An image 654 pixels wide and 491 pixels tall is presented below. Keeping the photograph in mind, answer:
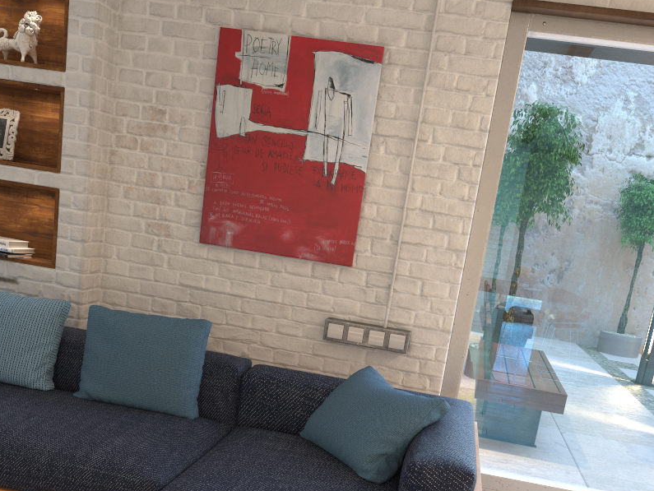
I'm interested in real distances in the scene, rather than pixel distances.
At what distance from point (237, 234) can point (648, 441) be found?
218 centimetres

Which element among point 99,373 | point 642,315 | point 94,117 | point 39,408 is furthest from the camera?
point 94,117

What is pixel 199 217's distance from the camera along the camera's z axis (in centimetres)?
355

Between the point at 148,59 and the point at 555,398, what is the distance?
8.12 feet

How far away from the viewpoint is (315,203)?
3.41 metres

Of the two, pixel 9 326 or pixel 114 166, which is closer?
pixel 9 326

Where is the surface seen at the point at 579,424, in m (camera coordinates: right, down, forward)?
(1.21, 0.84, 3.31)

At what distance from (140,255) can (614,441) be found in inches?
97.2

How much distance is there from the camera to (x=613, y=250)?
3.29 m

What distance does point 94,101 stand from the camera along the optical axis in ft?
11.4

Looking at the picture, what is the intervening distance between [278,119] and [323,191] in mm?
375

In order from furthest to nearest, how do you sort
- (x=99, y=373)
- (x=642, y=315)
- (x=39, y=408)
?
(x=642, y=315), (x=99, y=373), (x=39, y=408)

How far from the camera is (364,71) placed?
337 cm

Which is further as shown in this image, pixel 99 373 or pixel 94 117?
pixel 94 117

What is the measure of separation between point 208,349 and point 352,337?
2.45 feet

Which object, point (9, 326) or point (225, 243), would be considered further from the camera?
point (225, 243)

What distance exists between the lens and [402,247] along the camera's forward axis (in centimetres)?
337

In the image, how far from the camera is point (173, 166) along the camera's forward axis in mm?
3570

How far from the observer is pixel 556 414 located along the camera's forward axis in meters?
3.33

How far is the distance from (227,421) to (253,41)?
1692 millimetres

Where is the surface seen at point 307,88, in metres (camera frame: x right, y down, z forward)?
(-0.09, -0.68, 3.42)

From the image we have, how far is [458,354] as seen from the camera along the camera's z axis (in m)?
3.36

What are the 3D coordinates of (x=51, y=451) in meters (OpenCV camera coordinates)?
(-0.95, 0.70, 2.40)
